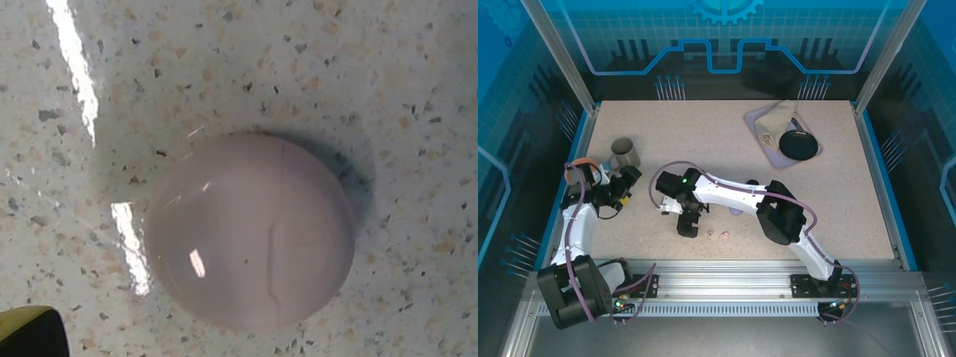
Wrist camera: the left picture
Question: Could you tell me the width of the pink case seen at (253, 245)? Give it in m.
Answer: 0.048 metres

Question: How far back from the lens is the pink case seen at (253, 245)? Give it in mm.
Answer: 108 millimetres

